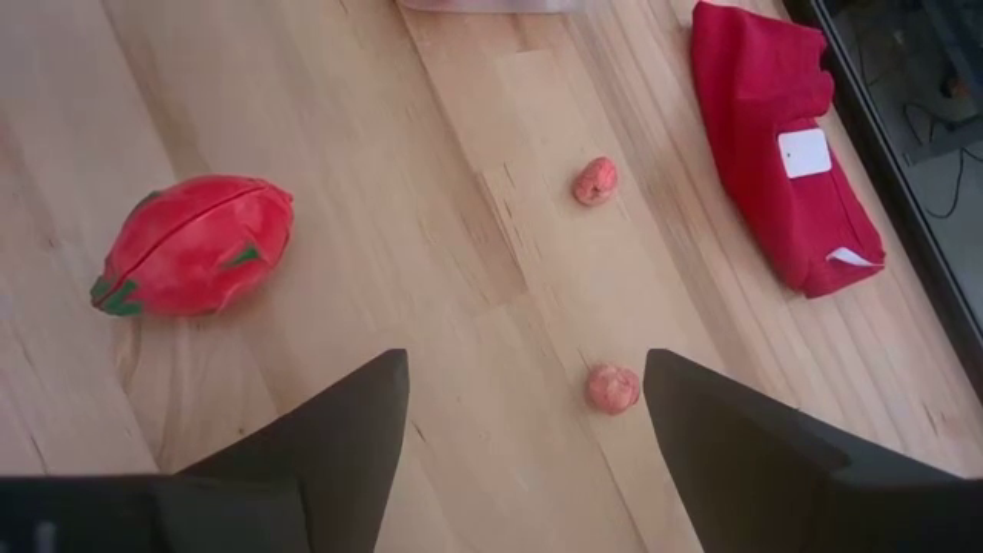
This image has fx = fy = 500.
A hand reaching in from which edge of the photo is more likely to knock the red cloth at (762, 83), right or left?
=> right
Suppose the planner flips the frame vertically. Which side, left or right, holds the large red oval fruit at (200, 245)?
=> left
